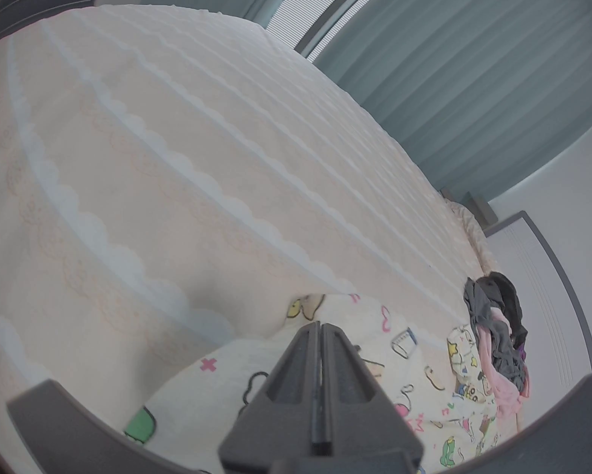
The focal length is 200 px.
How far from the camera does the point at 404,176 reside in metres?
0.53

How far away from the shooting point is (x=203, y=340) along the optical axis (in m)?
0.09

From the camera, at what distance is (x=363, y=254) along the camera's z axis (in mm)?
206

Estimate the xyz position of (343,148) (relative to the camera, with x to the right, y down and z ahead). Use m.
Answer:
(0.085, -0.164, 0.332)

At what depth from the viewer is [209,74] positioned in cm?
20.7

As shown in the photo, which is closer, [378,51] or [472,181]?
[378,51]

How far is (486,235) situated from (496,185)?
1.533 feet

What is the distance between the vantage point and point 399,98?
35.82 inches

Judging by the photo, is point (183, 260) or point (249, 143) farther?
point (249, 143)

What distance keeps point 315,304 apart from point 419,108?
136.0 cm

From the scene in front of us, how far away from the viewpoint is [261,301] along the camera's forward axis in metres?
0.12

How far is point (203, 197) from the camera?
13.0 cm

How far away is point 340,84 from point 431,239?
3.640ft

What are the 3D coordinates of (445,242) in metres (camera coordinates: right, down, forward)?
(0.443, 0.022, 0.481)

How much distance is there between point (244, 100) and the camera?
0.22m

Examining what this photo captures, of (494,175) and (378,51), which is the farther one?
(494,175)

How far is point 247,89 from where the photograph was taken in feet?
0.79

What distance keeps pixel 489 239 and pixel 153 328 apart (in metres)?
1.70

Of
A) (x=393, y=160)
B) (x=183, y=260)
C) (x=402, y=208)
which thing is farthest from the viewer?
(x=393, y=160)

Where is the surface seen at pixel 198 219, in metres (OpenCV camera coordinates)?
(-0.064, -0.011, 0.122)

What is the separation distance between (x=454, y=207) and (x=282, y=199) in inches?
50.55

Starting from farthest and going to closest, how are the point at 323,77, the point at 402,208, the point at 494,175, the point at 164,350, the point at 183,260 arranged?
1. the point at 494,175
2. the point at 323,77
3. the point at 402,208
4. the point at 183,260
5. the point at 164,350

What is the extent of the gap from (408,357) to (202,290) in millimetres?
170
